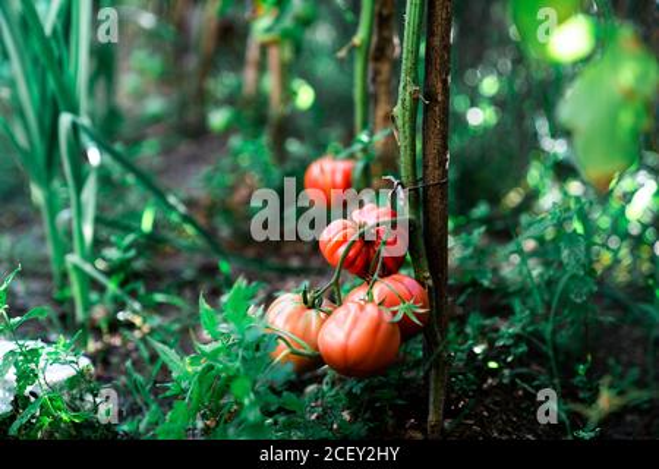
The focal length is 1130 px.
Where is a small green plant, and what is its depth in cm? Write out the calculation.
Pixel: (226, 375)
Endpoints: (210, 437), (249, 286)
Apparent size = √((249 - 210)² + (437 - 286)²) = 156 px
True size ≈ 14.5 cm
Distance from the camera = focal length · true size / apparent size = 1130 · 14.5 / 156 = 105.0 cm
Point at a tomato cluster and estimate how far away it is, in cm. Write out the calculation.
Pixel: (360, 309)
Endpoints: (303, 371), (396, 213)
Apparent size = √((396 - 303)² + (371 - 213)²) = 183 px
True size ≈ 17.7 cm
Distance from the camera = focal length · true size / apparent size = 1130 · 17.7 / 183 = 109.3 cm
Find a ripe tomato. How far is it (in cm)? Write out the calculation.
Pixel: (397, 298)
Endpoints: (362, 285), (428, 315)
Apparent size = √((428 - 362)² + (315 - 285)²) = 72 px
True size ≈ 7.0 cm
Distance from the camera = focal length · true size / apparent size = 1130 · 7.0 / 72 = 109.9 cm
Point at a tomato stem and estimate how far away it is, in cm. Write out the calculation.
Pixel: (344, 255)
Endpoints: (314, 301), (396, 217)
Apparent size = √((396 - 314)² + (301 - 217)²) = 117 px
True size ≈ 11.4 cm
Distance from the camera = focal length · true size / apparent size = 1130 · 11.4 / 117 = 110.1 cm
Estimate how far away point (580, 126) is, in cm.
67.8
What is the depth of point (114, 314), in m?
1.542
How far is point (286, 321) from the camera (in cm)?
110.5
